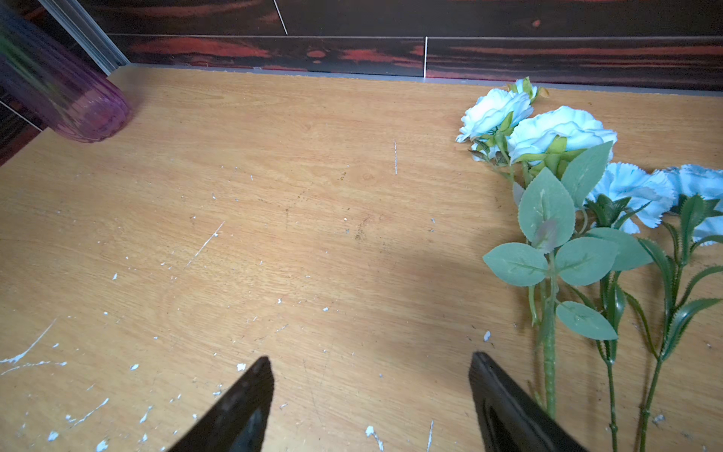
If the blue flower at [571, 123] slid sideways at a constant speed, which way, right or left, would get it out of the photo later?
left
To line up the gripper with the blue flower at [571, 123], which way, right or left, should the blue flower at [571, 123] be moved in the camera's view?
left
